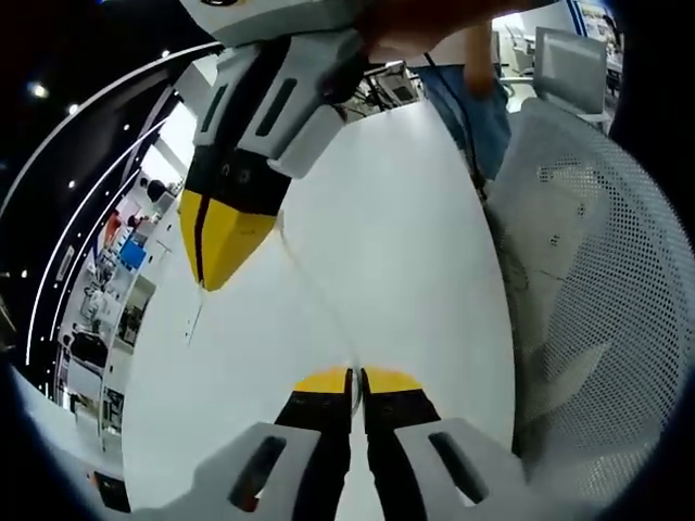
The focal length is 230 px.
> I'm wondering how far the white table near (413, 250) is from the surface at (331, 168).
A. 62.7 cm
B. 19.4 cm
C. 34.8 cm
C. 34.8 cm
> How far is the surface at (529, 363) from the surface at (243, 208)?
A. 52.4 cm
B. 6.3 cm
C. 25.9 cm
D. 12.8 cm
C. 25.9 cm
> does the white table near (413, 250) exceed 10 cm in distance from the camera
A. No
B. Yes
B. Yes
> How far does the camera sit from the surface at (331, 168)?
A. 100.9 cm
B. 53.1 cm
B. 53.1 cm
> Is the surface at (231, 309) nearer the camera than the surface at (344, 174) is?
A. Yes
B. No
A. Yes
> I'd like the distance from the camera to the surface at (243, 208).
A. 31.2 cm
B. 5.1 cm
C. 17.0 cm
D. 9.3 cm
D. 9.3 cm
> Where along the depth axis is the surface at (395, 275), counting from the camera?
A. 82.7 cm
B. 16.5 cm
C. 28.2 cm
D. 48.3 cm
C. 28.2 cm
